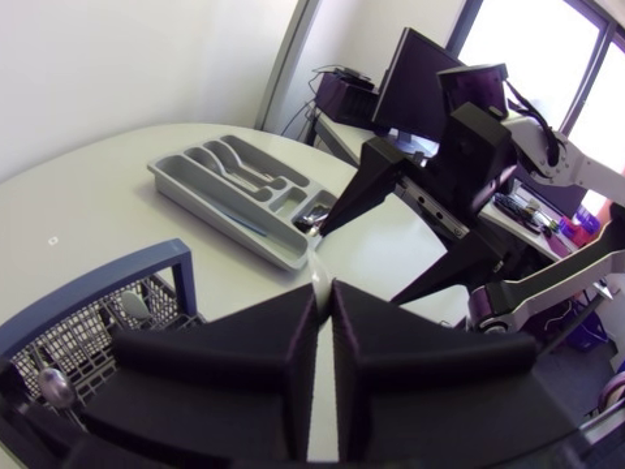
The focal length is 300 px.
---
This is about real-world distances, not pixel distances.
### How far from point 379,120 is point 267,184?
About 74.3 cm

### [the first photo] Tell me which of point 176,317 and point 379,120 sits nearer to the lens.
Point 176,317

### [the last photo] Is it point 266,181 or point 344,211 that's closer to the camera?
Point 344,211

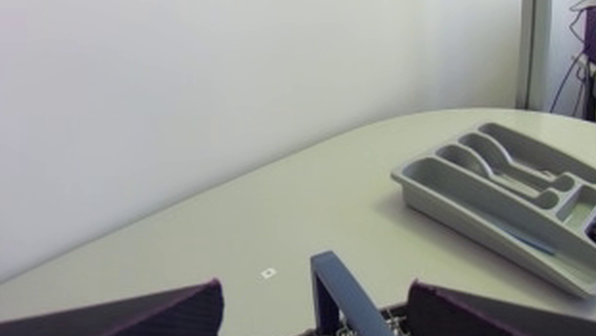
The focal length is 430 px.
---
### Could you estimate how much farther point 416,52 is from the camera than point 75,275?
About 40.3 cm

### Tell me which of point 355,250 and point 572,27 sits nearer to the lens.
Point 355,250

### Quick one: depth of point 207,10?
About 69.3 cm

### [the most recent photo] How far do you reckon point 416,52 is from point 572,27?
About 87.9 cm

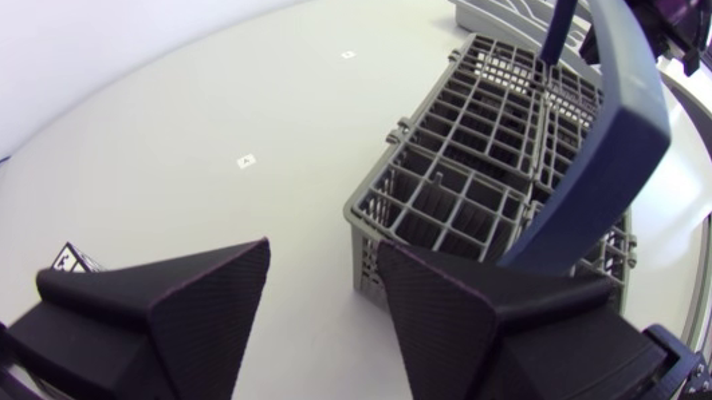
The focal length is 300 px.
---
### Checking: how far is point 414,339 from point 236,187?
About 24.6 cm

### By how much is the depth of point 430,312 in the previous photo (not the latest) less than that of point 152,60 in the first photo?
53.3 cm

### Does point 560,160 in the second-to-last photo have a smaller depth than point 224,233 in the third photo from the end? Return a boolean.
False

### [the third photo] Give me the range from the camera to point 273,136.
About 31.8 cm

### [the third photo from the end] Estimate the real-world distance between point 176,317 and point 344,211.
About 18.2 cm

